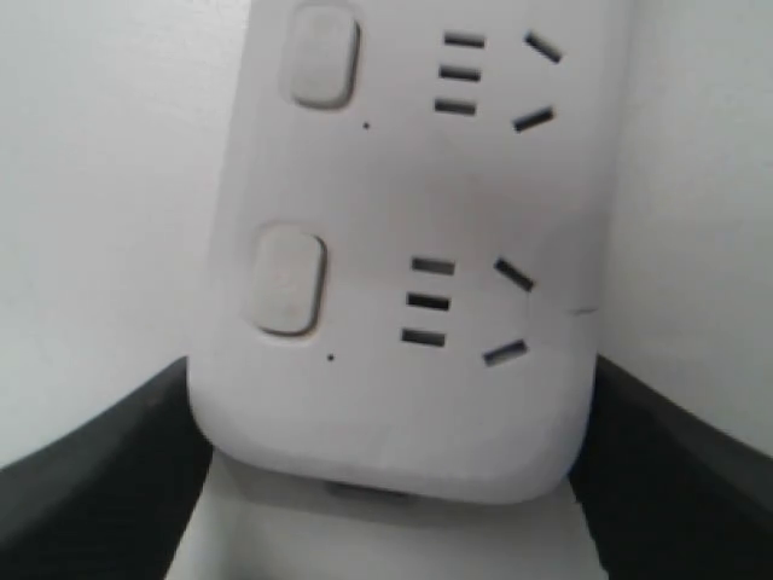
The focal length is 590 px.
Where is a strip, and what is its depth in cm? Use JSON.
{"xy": [399, 399], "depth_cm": 9.6}
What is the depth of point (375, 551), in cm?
12.3
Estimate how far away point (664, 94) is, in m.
0.135
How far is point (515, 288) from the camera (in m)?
0.098
